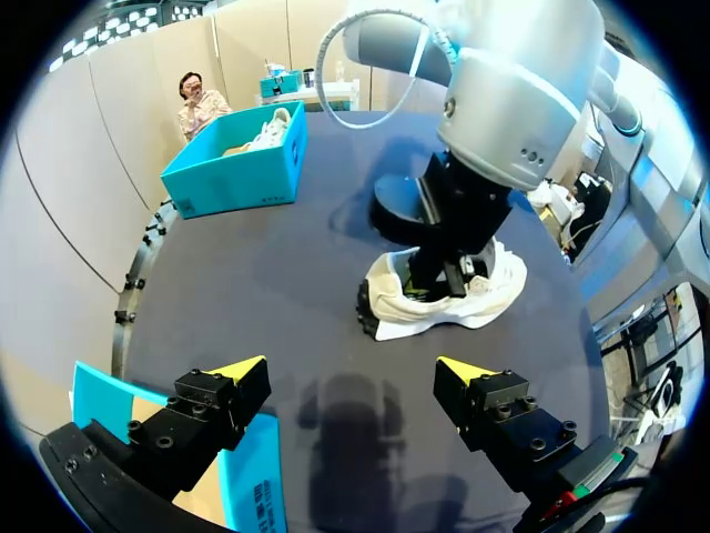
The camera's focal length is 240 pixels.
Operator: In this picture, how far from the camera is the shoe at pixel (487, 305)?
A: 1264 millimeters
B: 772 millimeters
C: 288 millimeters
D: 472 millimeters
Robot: C
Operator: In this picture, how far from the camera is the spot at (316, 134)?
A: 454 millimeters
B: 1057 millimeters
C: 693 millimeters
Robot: C
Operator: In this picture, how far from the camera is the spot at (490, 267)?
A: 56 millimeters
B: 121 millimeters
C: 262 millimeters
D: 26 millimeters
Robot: C
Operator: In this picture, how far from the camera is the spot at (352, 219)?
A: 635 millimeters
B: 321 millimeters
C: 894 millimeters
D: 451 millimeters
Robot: D
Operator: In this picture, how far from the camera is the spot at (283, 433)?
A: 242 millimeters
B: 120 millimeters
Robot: A
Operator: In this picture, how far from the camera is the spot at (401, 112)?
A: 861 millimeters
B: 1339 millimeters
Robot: A
